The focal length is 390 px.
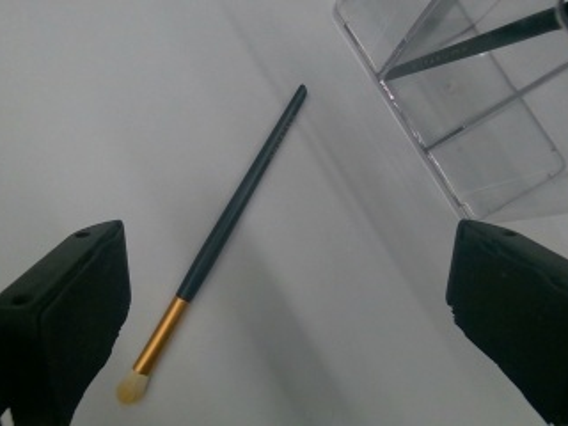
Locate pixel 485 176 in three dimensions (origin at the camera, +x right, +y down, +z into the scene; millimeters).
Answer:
(91, -17, 183)

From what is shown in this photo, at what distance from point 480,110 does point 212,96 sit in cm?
12.4

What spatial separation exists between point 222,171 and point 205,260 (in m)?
0.041

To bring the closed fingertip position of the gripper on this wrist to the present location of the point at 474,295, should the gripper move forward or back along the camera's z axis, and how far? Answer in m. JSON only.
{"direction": "back", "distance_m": 0.023}

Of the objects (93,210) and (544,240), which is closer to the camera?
(93,210)

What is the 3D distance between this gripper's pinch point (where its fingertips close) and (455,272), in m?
0.045

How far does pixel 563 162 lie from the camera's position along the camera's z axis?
0.179 meters

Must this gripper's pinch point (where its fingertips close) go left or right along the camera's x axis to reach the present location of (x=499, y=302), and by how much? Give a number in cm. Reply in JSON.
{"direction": "right", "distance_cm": 4.4}

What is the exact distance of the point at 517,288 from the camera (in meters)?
0.078

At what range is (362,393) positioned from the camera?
0.553 ft

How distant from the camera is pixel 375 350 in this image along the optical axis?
17.1 cm

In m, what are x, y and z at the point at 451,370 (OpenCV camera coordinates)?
(0.073, 0.069, 0.175)

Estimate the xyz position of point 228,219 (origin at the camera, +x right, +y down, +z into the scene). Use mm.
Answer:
(-25, 3, 168)

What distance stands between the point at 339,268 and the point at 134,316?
0.092 m

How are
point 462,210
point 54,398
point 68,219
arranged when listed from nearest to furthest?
point 54,398
point 68,219
point 462,210

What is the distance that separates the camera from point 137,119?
0.563ft

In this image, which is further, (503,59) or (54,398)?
(503,59)

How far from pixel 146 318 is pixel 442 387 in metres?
0.132

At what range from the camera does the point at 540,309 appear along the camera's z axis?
2.86 inches

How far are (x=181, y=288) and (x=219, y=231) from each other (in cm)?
2.9

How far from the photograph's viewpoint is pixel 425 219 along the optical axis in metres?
0.182

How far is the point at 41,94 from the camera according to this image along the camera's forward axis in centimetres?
16.8

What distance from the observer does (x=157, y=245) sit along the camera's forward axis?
16.6cm

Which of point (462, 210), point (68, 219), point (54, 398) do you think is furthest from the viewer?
point (462, 210)

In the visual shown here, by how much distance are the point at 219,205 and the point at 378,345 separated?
0.093 m

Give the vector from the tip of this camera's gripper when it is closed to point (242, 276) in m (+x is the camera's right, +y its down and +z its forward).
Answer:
(-0.018, 0.021, 0.056)

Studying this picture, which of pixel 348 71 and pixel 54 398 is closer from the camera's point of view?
pixel 54 398
